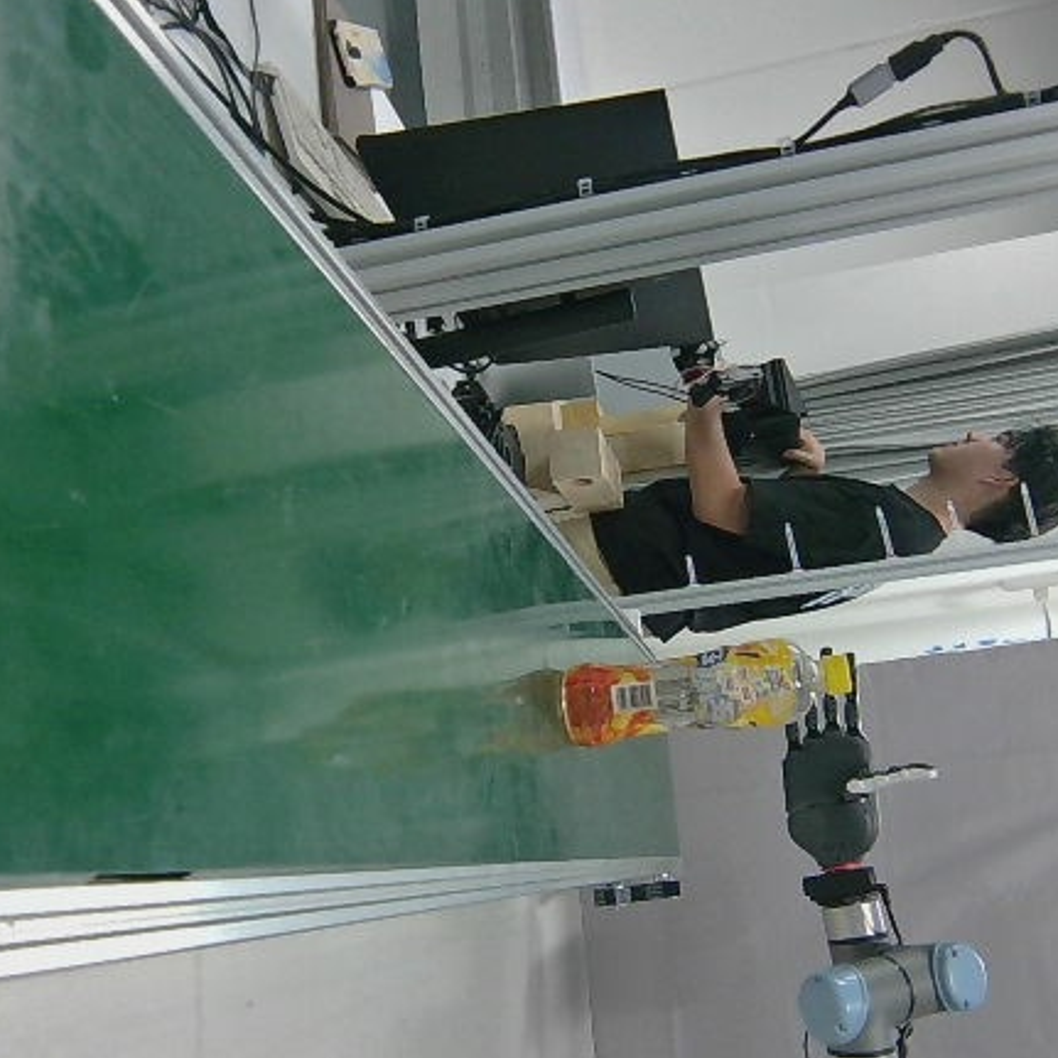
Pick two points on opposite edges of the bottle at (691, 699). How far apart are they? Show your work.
Physical size ≈ 6.1 cm
Endpoints: (686, 656), (694, 725)
Size in the image = √((694 - 686)² + (725 - 656)²) = 69 px
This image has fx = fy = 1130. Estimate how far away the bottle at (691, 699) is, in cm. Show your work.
Distance = focal length · physical size / size in the image = 1130 · 6.1 / 69 = 99.9 cm
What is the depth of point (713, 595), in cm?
185.9
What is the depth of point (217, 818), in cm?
32.5
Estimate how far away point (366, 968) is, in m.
0.93
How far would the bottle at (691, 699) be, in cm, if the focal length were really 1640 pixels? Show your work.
Distance = focal length · physical size / size in the image = 1640 · 6.1 / 69 = 145.0 cm
